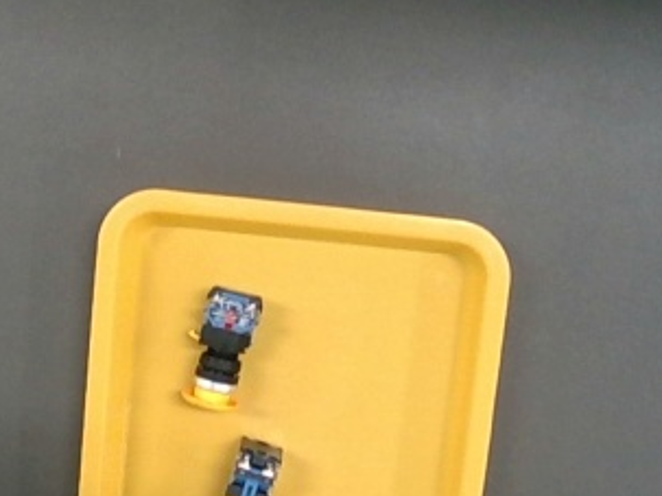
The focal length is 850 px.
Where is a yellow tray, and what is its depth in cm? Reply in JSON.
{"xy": [394, 339], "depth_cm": 57.6}
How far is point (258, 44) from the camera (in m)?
0.561
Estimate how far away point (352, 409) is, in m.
0.582
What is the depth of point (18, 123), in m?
0.574
